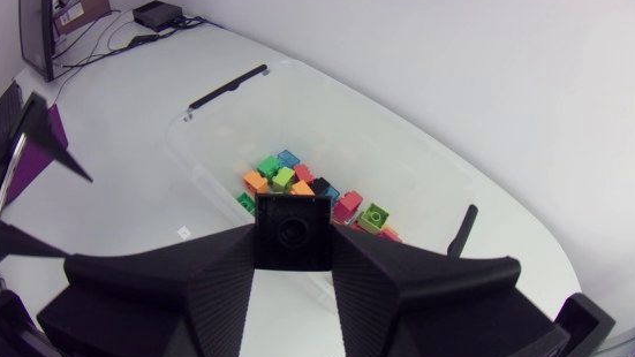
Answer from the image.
<question>Report the point-to-point distance between point (197,250) and the dark brick located at (292,232). In cm, please.</question>
<answer>4.5</answer>
<question>does the camera sit more than 20cm from the dark brick located at (292,232)
Write 1 for yes and 0 for no.</question>
<answer>0</answer>
<question>Depth reading at point (470,105), in cm?</question>
<answer>43.1</answer>
<question>which is deeper point (454,2) or point (197,250)</question>
<answer>point (454,2)</answer>
<question>What distance separates point (384,149) from point (120,306), in cm?</question>
<answer>28.8</answer>
<question>Which of point (304,101) and point (120,306) is at the greater distance from the camera?</question>
<answer>point (304,101)</answer>
<question>Give me the depth of point (384,149). In cm, please.</question>
<answer>29.3</answer>
<question>Let me know whether point (433,218) is farther from the camera than 13cm. Write 1 for yes and 0 for no.</question>
<answer>1</answer>
